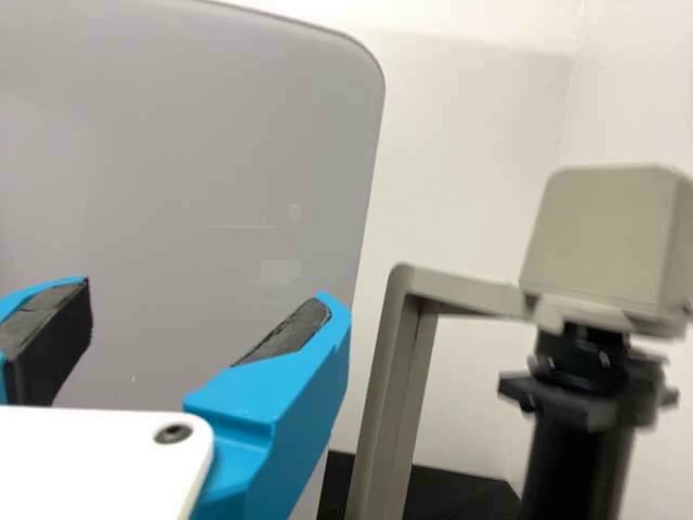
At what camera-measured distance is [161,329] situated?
32.6cm

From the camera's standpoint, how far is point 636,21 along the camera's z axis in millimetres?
804

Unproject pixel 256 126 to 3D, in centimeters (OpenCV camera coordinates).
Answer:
(-5.8, -8.6, 31.6)

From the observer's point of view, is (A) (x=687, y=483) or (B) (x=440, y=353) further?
(B) (x=440, y=353)

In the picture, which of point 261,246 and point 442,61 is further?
point 442,61

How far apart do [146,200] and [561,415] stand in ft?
0.873

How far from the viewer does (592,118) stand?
0.898 metres

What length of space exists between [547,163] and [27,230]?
917mm

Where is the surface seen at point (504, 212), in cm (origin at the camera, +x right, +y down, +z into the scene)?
(31.7, -9.3, 98.1)

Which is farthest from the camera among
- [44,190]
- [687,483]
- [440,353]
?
[440,353]

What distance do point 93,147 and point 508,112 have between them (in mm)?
850

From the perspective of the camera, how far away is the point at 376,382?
375mm

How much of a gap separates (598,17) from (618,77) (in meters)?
0.163

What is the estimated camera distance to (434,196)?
3.211 feet

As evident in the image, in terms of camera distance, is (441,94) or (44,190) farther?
(441,94)

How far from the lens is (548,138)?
3.212 ft

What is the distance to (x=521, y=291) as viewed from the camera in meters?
0.270

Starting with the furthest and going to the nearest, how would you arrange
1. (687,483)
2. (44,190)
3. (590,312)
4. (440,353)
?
(440,353) → (687,483) → (44,190) → (590,312)

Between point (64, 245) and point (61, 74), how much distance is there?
10.9 centimetres

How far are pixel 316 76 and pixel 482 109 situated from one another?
0.744 m

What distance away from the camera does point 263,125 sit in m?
0.316

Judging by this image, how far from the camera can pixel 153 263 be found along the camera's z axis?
0.320 meters

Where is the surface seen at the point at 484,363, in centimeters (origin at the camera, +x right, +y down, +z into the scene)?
(26.4, 19.9, 93.3)
